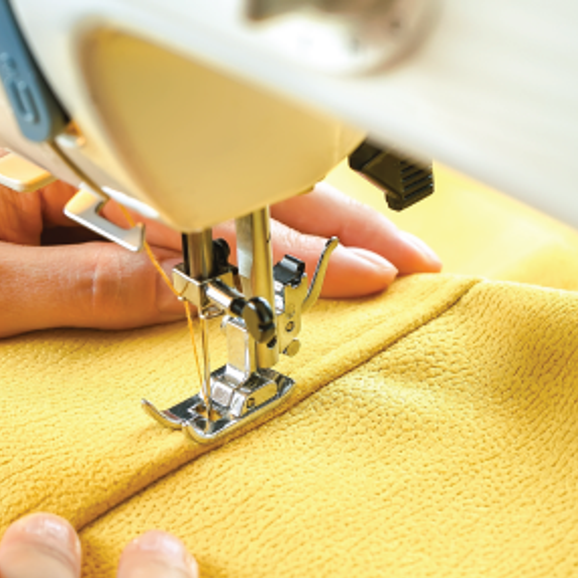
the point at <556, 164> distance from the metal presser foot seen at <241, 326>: 118 millimeters
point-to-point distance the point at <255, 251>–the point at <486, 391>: 64 millimeters
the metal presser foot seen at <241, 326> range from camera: 347 millimeters
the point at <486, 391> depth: 366 millimeters
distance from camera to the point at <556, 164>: 243 millimeters
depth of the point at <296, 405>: 371 millimeters
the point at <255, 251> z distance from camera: 347 millimeters
